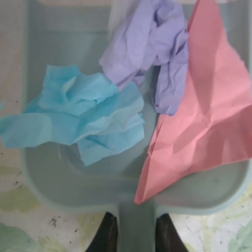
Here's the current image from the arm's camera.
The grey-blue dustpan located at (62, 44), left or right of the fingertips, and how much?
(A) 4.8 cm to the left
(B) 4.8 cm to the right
A
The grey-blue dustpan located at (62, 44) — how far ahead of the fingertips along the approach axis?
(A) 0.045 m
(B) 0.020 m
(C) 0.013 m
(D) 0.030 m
A
